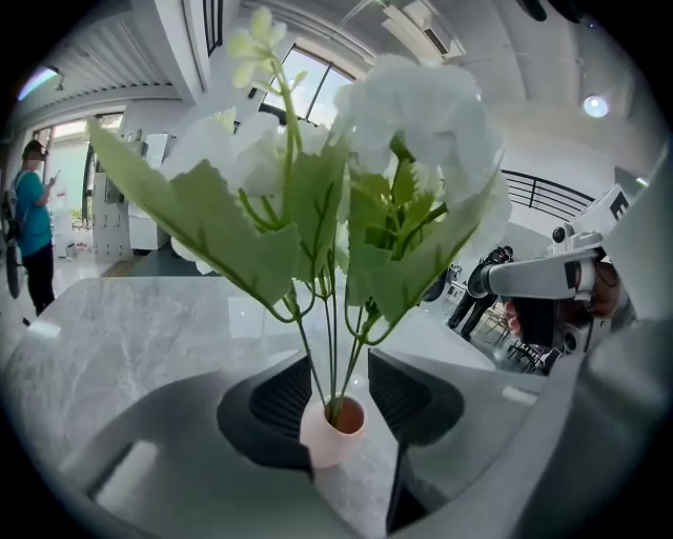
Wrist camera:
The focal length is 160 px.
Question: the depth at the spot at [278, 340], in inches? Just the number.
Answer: 12.0

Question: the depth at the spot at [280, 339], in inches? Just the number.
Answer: 12.2

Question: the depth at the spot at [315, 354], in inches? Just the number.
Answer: 12.2

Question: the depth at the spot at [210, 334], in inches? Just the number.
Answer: 10.0

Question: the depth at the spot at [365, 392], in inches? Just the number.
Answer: 9.8

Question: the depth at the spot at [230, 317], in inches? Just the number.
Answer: 12.3

